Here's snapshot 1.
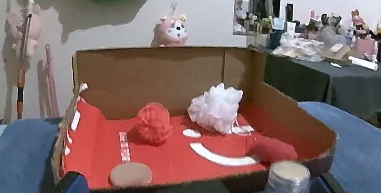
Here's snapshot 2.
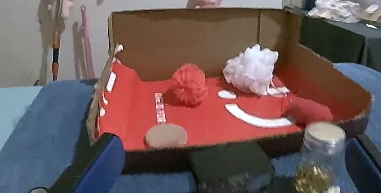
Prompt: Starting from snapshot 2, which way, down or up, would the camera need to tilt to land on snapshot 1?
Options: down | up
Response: up

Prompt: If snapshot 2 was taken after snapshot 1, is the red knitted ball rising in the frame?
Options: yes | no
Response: yes

